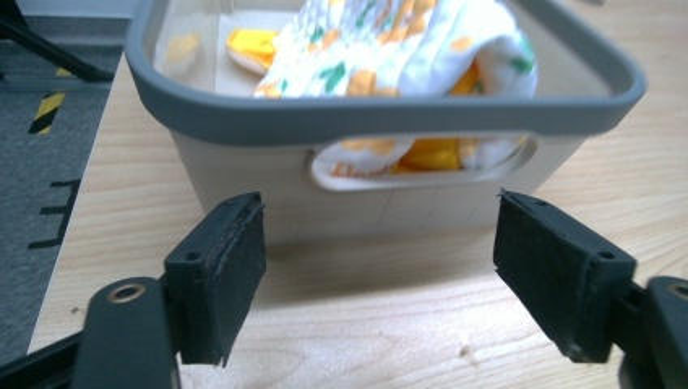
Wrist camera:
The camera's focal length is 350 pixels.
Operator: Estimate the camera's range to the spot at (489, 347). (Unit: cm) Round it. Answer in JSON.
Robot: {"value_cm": 15}
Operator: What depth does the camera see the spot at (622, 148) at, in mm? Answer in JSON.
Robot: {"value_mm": 264}
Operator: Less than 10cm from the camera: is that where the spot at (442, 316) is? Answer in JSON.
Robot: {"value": false}
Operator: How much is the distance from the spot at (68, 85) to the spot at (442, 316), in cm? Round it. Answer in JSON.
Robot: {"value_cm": 138}
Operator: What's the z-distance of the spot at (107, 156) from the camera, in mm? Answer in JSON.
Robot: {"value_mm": 194}
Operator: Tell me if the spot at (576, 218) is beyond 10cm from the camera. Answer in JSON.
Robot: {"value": true}
